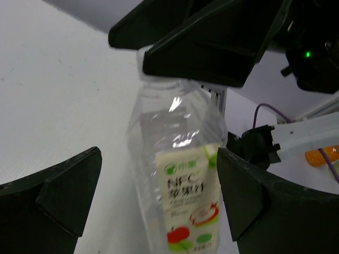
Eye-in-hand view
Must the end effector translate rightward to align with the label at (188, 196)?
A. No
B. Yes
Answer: B.
